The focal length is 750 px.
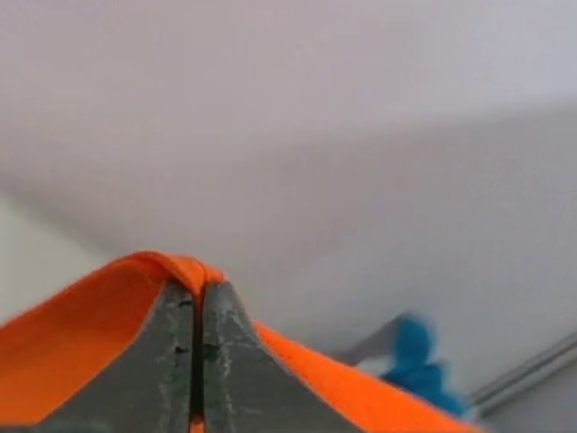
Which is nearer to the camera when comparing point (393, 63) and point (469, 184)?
point (393, 63)

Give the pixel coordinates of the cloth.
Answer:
(42, 348)

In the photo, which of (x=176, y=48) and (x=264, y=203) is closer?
(x=176, y=48)

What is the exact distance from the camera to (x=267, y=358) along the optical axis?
10.1 cm

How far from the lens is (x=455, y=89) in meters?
0.813

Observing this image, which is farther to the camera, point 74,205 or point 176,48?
point 74,205

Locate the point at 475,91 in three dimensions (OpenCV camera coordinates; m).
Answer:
(0.195, -0.133, 0.817)

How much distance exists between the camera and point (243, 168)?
83.8cm

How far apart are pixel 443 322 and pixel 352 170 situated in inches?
12.13

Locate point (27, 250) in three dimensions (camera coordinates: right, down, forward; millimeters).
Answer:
(-284, 37, 788)

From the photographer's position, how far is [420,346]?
103.3 cm

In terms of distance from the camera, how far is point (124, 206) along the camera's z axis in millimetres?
848

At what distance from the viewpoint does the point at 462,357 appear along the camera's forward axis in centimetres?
111.7

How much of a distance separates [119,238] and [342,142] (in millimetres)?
284

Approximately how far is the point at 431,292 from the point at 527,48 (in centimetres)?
35.6

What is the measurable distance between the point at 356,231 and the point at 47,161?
375 mm

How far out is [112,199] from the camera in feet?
2.758

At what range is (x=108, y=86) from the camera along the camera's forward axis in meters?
0.748
